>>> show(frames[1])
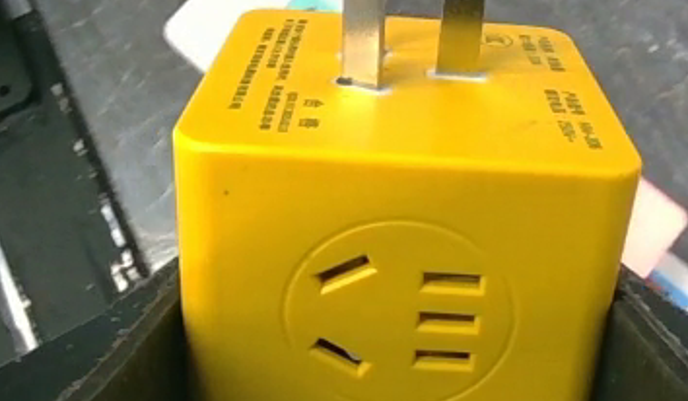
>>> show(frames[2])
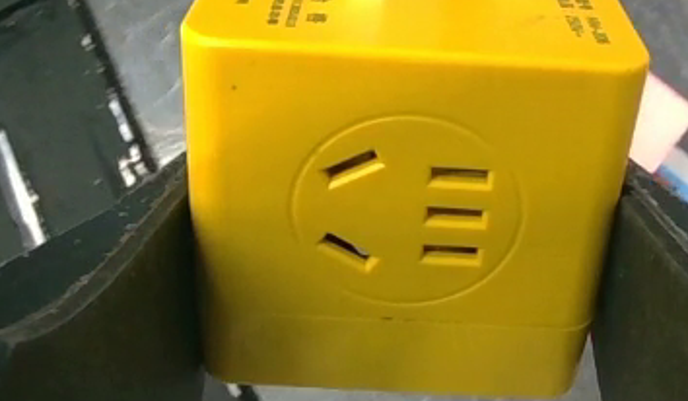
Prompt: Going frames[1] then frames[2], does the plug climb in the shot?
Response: Yes.

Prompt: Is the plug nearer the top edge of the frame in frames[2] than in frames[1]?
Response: Yes.

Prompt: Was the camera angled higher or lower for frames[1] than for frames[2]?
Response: Higher.

